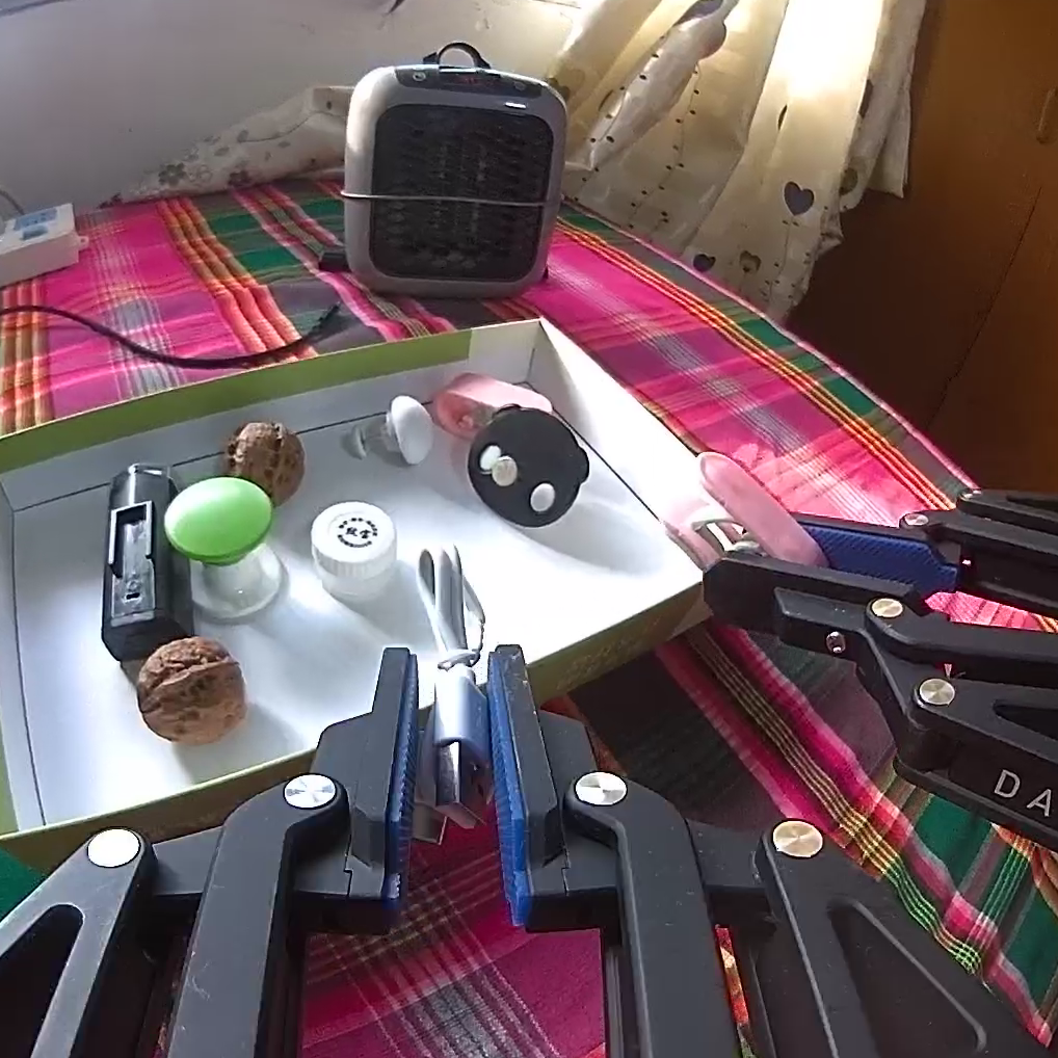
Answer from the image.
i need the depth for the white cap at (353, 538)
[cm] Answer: The depth is 19.6 cm.
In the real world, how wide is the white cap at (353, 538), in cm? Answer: Looks like 2.6 cm.
